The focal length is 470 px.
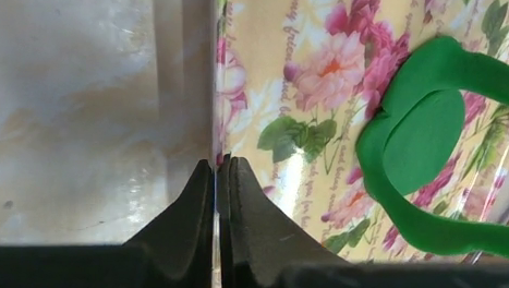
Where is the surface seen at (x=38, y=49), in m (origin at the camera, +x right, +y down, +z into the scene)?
(-0.050, -0.022, 0.105)

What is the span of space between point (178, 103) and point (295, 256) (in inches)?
2.82

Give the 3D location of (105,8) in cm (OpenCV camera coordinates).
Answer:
(-3.6, -3.3, 11.0)

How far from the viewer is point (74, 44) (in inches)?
4.32

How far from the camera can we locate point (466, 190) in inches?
12.01

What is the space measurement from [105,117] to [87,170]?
1.7 cm

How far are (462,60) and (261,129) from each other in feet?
0.32

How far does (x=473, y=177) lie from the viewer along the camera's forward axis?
11.92 inches

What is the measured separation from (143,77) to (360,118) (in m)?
0.10

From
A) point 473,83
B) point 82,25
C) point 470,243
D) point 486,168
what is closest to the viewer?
point 82,25

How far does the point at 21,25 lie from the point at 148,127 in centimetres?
4.8

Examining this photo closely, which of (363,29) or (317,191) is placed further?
(317,191)

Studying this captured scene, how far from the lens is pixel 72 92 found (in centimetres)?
11.6

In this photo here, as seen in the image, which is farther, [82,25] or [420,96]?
[420,96]

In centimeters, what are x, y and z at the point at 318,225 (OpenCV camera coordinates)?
(2.8, 3.6, 21.6)

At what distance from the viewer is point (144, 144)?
0.14m

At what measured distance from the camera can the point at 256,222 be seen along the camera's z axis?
9.7cm

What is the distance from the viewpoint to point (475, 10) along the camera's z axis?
0.20 metres

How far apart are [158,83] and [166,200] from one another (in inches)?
1.78

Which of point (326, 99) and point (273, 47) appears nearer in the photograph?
point (273, 47)

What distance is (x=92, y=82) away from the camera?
0.387 ft

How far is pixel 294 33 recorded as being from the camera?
0.476 ft

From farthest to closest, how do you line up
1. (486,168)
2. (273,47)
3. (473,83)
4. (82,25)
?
(486,168), (473,83), (273,47), (82,25)
